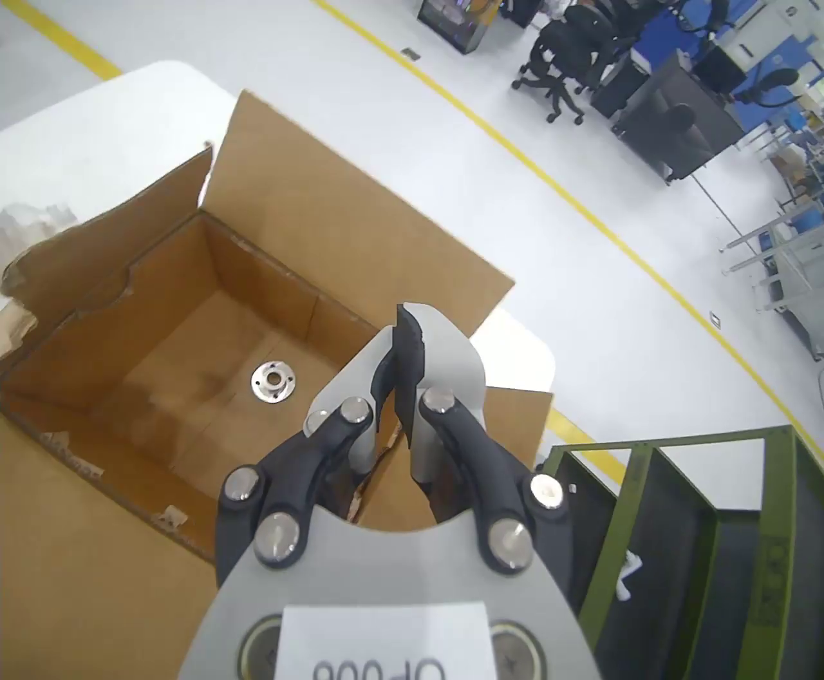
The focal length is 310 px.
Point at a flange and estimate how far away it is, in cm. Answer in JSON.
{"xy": [273, 382], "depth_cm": 41.9}
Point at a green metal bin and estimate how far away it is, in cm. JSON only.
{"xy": [675, 516], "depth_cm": 79.7}
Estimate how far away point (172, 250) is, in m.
0.305
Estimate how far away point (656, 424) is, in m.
1.539
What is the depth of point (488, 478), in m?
0.068
